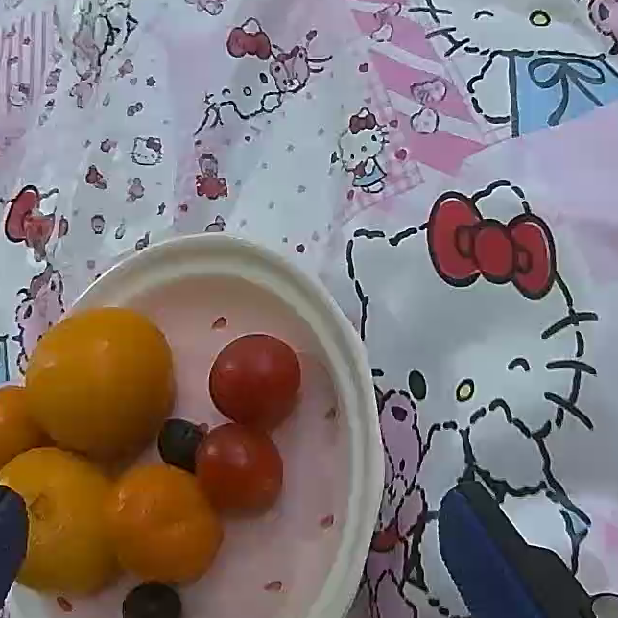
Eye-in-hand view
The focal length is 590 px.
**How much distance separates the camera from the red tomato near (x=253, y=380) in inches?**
8.0 inches.

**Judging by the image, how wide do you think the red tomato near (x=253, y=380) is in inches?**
1.3 inches.

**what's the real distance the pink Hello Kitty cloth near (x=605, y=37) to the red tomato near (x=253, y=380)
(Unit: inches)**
7.2 inches.

